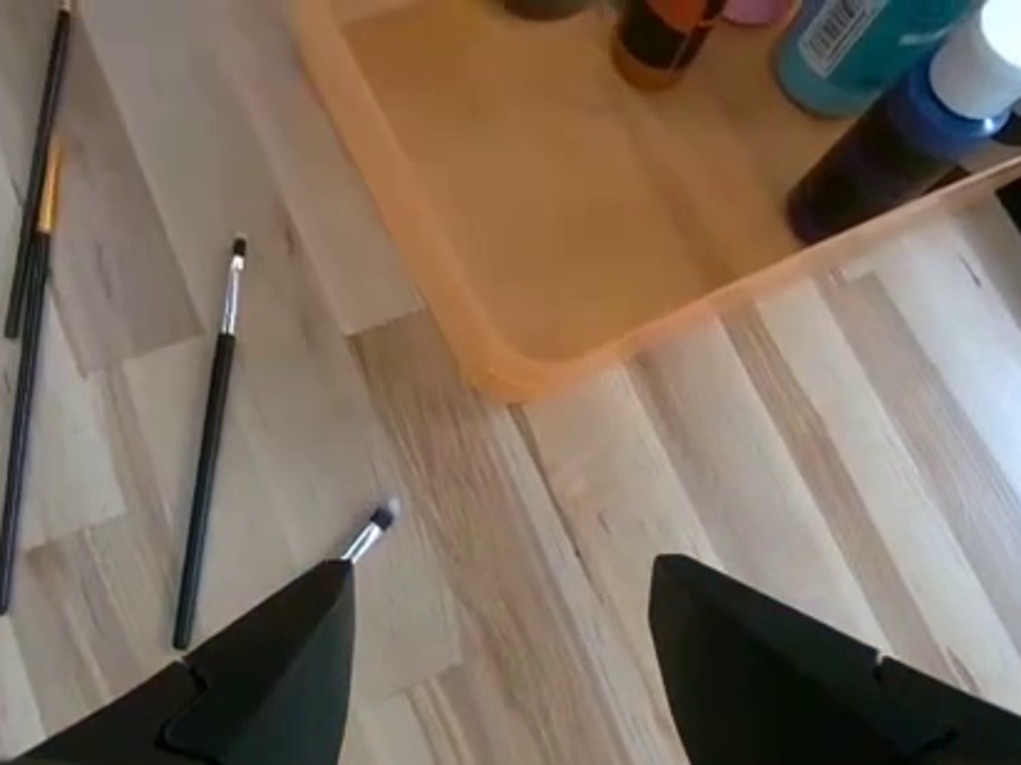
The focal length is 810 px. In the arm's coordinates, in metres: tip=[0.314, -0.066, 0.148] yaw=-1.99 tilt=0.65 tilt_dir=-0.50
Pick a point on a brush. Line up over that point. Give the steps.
Brush: pixel (239, 244)
Where the gripper would land: (442, 644)
Gap right in the picture ~ -0.073 m
Gap up in the picture ~ 0.137 m
Picture right, in the arm's axes = (cos(yaw), sin(yaw)) = (cos(-1.99), sin(-1.99)) = (-0.407, -0.913)
Picture up, in the arm's axes = (-sin(yaw), cos(yaw)) = (0.913, -0.407)
Move = gap right * picture right + gap up * picture up = -0.073 * (-0.407, -0.913) + 0.137 * (0.913, -0.407) = (0.155, 0.011) m
Goal = tip + move = (0.314, -0.066) + (0.155, 0.011) = (0.469, -0.055) m
Distance to move = sqrt(0.155**2 + 0.011**2) = 0.155 m
Lined up before moving (within 0.02 m)? 0.155 >= 0.02, so no
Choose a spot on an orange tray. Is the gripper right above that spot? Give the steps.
Orange tray: pixel (582, 194)
Where the gripper would land: (442, 644)
Gap right in the picture ~ 0.054 m
Gap up in the picture ~ 0.168 m
Picture right, in the arm's axes = (cos(yaw), sin(yaw)) = (cos(-1.99), sin(-1.99)) = (-0.407, -0.913)
Picture up, in the arm's axes = (-sin(yaw), cos(yaw)) = (0.913, -0.407)
Move = gap right * picture right + gap up * picture up = 0.054 * (-0.407, -0.913) + 0.168 * (0.913, -0.407) = (0.131, -0.118) m
Goal = tip + move = (0.314, -0.066) + (0.131, -0.118) = (0.445, -0.184) m
Distance to move = sqrt(0.131**2 + (-0.118)**2) = 0.176 m
Lined up (within 0.02 m)? 0.176 >= 0.02, so no
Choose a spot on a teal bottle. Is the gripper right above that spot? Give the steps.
Teal bottle: pixel (858, 40)
Where the gripper would land: (442, 644)
Gap right in the picture ~ 0.149 m
Gap up in the picture ~ 0.211 m
Picture right, in the arm's axes = (cos(yaw), sin(yaw)) = (cos(-1.99), sin(-1.99)) = (-0.407, -0.913)
Picture up, in the arm's axes = (-sin(yaw), cos(yaw)) = (0.913, -0.407)
Move = gap right * picture right + gap up * picture up = 0.149 * (-0.407, -0.913) + 0.211 * (0.913, -0.407) = (0.132, -0.222) m
Goal = tip + move = (0.314, -0.066) + (0.132, -0.222) = (0.446, -0.288) m
Distance to move = sqrt(0.132**2 + (-0.222)**2) = 0.258 m
Lined up (within 0.02 m)? 0.258 >= 0.02, so no
